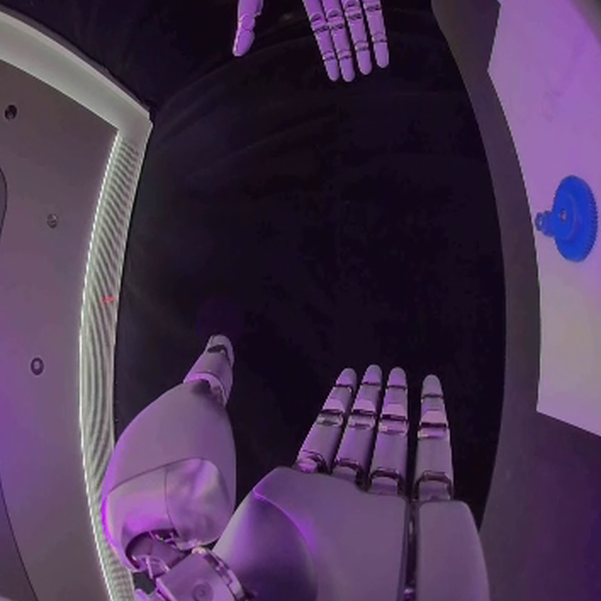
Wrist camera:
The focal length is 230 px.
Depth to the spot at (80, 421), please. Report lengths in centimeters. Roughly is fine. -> 87 centimeters
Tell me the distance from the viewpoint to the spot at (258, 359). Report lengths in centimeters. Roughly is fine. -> 71 centimeters
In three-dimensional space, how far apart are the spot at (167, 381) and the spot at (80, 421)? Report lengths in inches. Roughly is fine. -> 29 inches
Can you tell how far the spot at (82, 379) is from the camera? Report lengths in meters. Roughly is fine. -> 0.91 meters
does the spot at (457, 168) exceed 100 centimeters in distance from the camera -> No
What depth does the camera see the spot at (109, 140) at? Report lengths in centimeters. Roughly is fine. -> 98 centimeters
